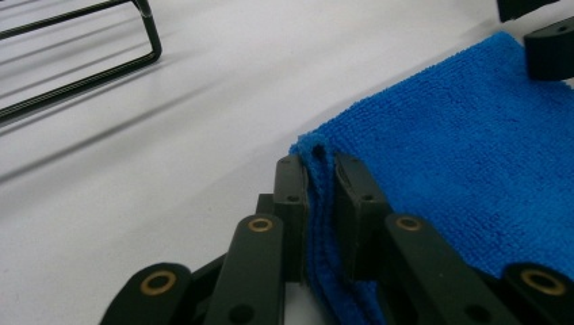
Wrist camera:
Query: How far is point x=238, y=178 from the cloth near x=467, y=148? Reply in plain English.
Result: It comes to 86 millimetres.
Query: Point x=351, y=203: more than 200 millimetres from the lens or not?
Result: no
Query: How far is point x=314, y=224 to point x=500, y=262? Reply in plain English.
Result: Just about 56 millimetres.
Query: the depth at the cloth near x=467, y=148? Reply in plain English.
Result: It's 106 millimetres away.
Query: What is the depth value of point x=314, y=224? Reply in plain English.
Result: Depth: 88 millimetres.
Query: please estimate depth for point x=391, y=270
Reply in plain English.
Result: Roughly 66 millimetres from the viewpoint.
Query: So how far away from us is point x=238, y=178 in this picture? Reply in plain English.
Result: Approximately 116 millimetres.
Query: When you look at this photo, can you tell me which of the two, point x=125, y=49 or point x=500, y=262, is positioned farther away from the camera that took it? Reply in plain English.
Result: It would be point x=125, y=49.
